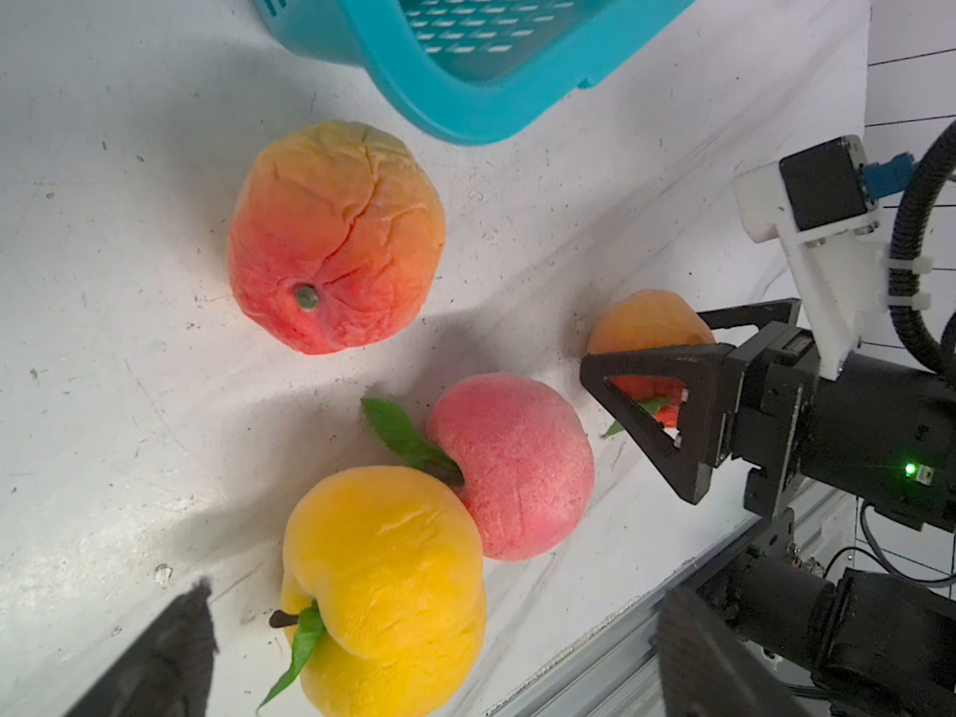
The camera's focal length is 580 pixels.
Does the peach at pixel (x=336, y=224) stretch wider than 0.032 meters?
yes

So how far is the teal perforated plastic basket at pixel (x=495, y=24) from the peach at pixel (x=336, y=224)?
0.076 meters

